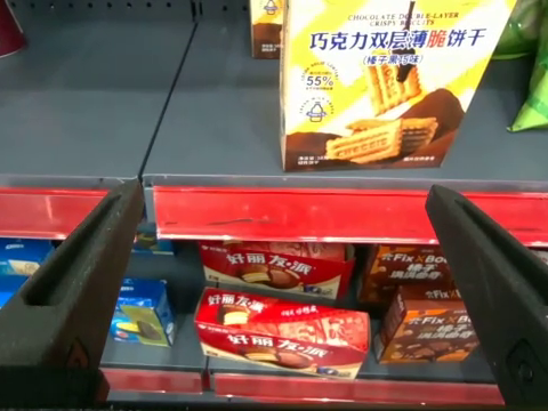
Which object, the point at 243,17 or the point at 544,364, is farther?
the point at 243,17

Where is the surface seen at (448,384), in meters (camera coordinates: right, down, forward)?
(0.267, 0.275, 0.580)

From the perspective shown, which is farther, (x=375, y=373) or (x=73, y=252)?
(x=375, y=373)

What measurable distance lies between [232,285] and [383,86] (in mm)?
515

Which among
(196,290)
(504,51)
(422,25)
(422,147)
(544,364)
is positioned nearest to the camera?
(544,364)

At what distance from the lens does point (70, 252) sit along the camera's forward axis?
0.086 m

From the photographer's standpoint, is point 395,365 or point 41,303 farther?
point 395,365

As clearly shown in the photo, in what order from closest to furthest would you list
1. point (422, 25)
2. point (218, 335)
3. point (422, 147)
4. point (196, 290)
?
point (422, 25)
point (422, 147)
point (218, 335)
point (196, 290)

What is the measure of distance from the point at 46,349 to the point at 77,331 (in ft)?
0.035

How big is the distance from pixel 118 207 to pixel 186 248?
24.44 inches

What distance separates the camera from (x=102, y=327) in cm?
8.7

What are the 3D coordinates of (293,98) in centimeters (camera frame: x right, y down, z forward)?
(1.2, -6.7, 23.4)

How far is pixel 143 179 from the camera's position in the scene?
0.277 meters

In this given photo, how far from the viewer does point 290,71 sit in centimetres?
22.1

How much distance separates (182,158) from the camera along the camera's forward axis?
0.951 feet

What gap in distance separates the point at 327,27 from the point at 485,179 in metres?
0.169

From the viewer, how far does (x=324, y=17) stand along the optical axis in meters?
0.199

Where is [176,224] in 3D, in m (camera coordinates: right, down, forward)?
(-0.073, 0.014, 0.277)

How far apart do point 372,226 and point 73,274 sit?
23.3 centimetres

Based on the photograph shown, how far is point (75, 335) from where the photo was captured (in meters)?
0.075

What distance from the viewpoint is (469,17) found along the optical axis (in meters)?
0.203

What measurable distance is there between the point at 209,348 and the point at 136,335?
125 millimetres

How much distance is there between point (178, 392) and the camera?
62.4cm
